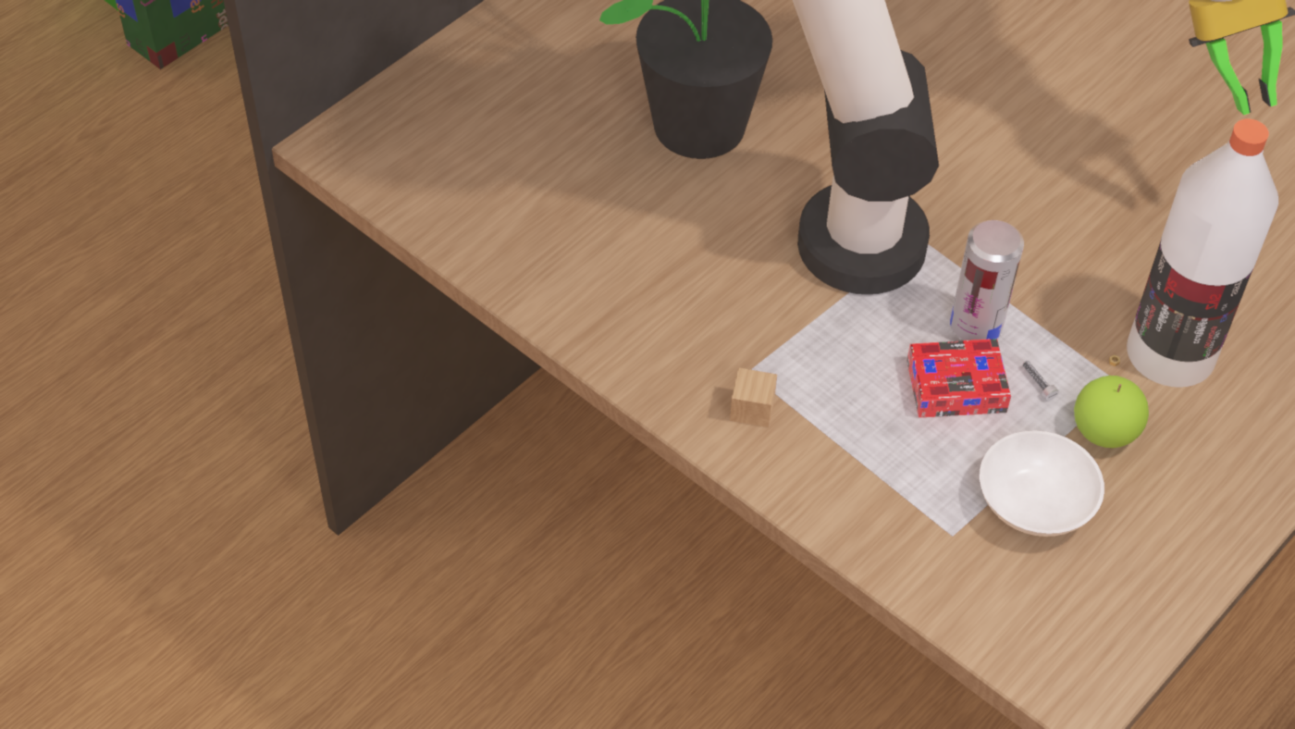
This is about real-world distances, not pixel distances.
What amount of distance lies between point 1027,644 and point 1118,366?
338mm

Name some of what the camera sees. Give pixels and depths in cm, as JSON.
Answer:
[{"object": "bolt", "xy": [1036, 376], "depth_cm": 195.8}, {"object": "cube", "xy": [753, 397], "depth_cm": 190.2}]

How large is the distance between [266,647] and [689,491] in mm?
610

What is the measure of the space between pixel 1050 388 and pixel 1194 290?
0.564 ft

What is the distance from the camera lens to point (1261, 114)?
7.213 ft

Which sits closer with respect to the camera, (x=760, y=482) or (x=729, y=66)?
(x=760, y=482)

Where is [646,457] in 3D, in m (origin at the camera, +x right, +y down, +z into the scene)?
(-0.002, 0.130, 2.817)

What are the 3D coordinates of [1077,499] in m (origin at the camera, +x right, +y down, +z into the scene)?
(0.401, 0.126, 1.872)

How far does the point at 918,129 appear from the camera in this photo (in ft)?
6.120

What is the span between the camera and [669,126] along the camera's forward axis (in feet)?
6.921

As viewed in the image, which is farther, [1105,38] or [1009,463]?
[1105,38]

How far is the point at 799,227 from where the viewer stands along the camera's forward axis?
2.043m

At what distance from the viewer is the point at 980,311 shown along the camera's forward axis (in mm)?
1948

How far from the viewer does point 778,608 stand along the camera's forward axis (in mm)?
2671

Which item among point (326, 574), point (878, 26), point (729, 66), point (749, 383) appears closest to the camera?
point (878, 26)

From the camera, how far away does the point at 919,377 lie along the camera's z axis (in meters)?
1.931

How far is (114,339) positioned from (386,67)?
0.911 m

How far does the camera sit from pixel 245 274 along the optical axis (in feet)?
9.876
